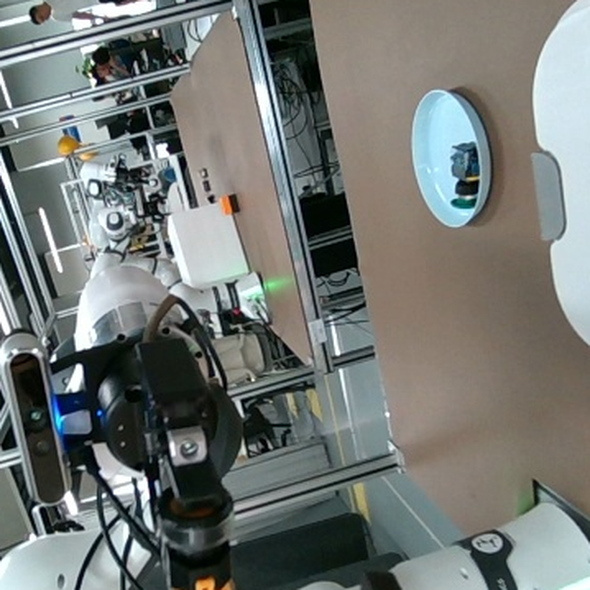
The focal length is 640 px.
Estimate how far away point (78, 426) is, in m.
0.431
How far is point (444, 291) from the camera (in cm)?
102.1
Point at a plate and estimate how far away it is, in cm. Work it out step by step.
Location: (451, 143)
Edge pixels: (451, 92), (451, 227)
Size in pixels = 227 − 92 = 135 px
True size ≈ 18.0 cm
Depth = focal length × true size / size in pixels = 640 × 18.0 / 135 = 85.3 cm
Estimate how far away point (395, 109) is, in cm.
101.3
